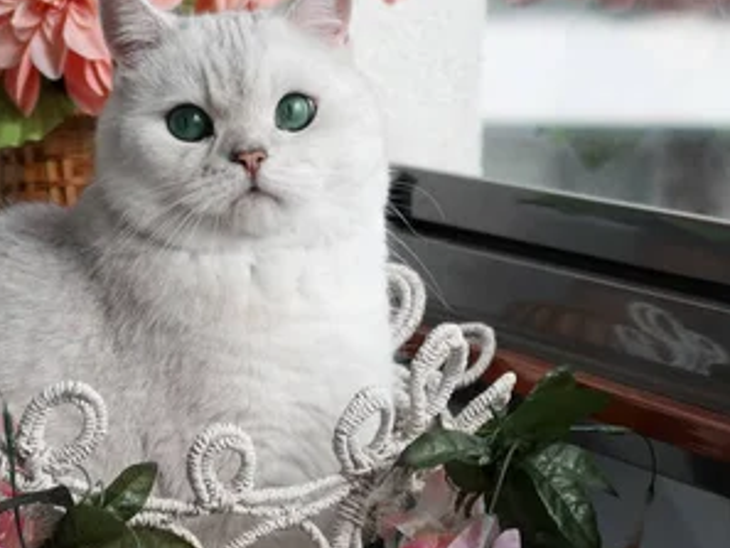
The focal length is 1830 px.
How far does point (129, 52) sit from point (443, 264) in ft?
1.20

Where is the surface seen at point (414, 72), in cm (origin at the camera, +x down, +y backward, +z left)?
(-17, -155, -4)

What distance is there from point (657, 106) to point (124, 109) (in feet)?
1.21

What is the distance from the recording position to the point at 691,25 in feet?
3.81

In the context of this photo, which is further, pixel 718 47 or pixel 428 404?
pixel 718 47

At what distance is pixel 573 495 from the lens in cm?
86

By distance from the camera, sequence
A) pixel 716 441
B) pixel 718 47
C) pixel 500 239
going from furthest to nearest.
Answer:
pixel 500 239
pixel 718 47
pixel 716 441

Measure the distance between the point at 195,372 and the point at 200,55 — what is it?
186 millimetres

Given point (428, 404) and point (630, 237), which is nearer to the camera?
point (428, 404)

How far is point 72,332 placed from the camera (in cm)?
100

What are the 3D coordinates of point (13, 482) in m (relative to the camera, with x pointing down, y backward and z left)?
(0.09, -0.81, 0.16)

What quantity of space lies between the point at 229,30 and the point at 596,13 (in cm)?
35

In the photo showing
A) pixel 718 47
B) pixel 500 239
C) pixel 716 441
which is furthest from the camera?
pixel 500 239

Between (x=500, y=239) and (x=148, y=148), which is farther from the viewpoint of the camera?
(x=500, y=239)

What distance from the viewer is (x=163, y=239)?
1.01 meters

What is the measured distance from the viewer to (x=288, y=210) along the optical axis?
1.01 m

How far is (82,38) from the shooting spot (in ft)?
3.82

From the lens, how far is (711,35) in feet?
3.73

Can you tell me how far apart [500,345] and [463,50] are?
381 mm

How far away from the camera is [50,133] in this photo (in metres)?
1.28

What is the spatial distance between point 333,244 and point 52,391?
10.5 inches

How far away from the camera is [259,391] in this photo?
970 millimetres

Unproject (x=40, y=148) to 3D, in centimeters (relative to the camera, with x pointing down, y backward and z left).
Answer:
(-9, -129, 23)
